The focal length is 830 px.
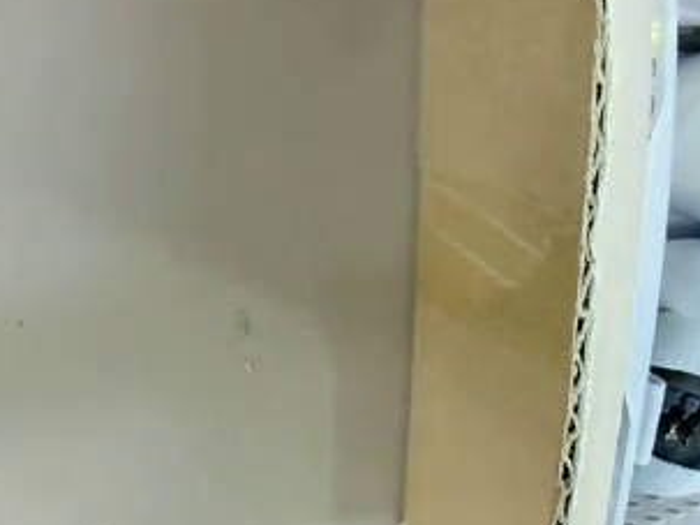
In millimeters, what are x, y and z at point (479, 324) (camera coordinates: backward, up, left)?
(-256, -19, -40)

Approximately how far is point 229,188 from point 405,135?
0.234 feet

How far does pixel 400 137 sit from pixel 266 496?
0.456ft

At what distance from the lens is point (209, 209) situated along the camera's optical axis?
0.27m

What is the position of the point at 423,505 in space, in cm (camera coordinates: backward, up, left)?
(-30.3, -9.0, -2.9)

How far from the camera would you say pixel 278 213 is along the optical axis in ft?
0.92

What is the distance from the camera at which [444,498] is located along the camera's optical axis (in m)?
0.28

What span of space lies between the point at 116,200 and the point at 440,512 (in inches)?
6.14

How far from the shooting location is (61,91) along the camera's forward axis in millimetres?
240

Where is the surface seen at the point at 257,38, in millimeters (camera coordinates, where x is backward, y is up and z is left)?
(-271, 75, 30)

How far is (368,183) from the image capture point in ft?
0.98

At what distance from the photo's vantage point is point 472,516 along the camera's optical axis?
0.860 ft

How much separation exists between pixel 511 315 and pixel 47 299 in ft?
0.46

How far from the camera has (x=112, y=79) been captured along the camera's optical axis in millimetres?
248

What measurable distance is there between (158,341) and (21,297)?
47mm

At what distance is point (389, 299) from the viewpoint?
1.011 feet

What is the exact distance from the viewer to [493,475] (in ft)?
0.81

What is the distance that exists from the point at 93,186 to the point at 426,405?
5.53 inches
